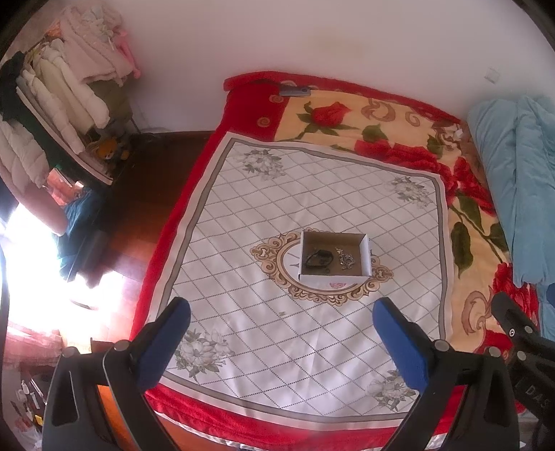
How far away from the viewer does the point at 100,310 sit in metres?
0.988

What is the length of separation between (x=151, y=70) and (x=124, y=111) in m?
0.341

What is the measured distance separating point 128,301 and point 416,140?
68.04 inches

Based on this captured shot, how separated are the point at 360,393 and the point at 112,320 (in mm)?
1348

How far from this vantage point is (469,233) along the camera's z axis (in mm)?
595

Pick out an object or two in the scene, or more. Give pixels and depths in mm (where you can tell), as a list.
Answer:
- rolled blue quilt (523, 191)
- white diamond-patterned cloth (279, 335): 506 mm
- small open cardboard box (367, 254): 533 mm
- silvery chain (346, 260)
- red rose-print blanket (405, 133): 828 mm
- dark bracelet (317, 260)

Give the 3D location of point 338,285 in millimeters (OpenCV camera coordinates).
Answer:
(162, 160, 556)

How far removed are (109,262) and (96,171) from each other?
0.598 metres

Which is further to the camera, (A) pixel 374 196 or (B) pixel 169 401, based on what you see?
(A) pixel 374 196

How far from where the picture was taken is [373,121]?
0.865 meters

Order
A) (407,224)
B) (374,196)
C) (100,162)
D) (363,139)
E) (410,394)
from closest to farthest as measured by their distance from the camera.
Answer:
(410,394), (407,224), (374,196), (363,139), (100,162)

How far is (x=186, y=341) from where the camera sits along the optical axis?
0.488m

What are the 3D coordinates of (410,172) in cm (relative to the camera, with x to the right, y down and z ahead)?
(51.2, -21.0, 72.4)

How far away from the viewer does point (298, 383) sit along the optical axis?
0.436 m

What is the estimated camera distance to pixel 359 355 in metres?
0.458

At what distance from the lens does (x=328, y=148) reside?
2.572ft

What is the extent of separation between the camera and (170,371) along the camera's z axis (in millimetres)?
438

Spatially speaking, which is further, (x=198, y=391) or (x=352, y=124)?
(x=352, y=124)
